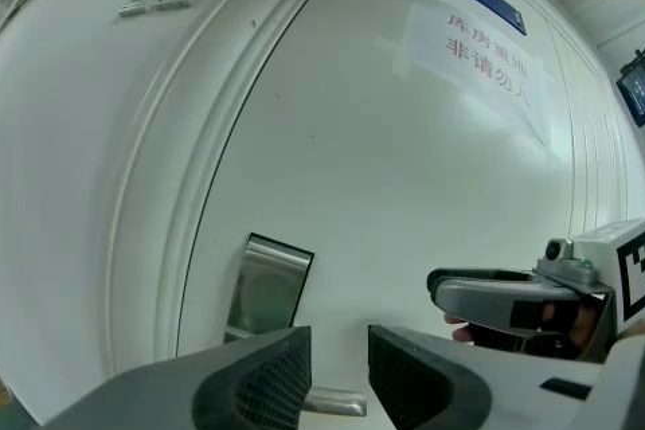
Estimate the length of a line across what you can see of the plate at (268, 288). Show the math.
Real span ≈ 6.8 cm
Edge pixels: (235, 286), (297, 305)
Span in the image = sqrt((297 - 235)^2 + (305 - 286)^2) = 65 px
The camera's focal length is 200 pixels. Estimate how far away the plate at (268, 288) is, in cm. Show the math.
Distance from the camera = focal length * real span / span in the image = 200 * 6.8 / 65 = 20.9 cm
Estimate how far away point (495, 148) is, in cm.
23.1
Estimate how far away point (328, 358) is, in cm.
22.0
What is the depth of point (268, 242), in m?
0.205
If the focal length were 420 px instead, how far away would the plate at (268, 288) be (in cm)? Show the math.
Distance from the camera = focal length * real span / span in the image = 420 * 6.8 / 65 = 43.9 cm
